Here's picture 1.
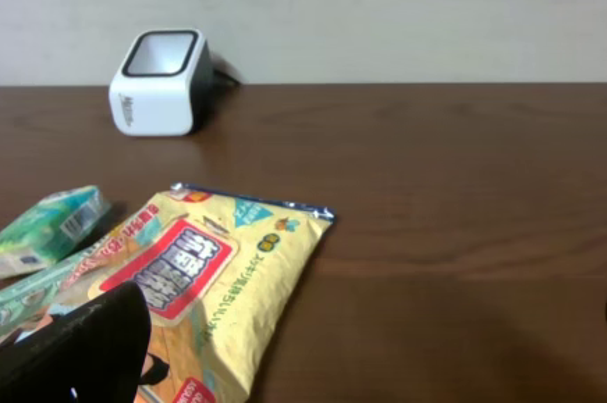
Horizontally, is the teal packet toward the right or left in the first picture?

left

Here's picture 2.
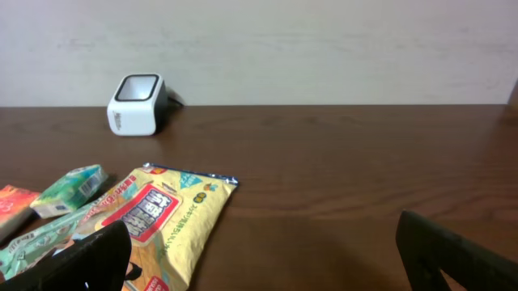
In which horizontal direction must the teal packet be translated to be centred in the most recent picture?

right

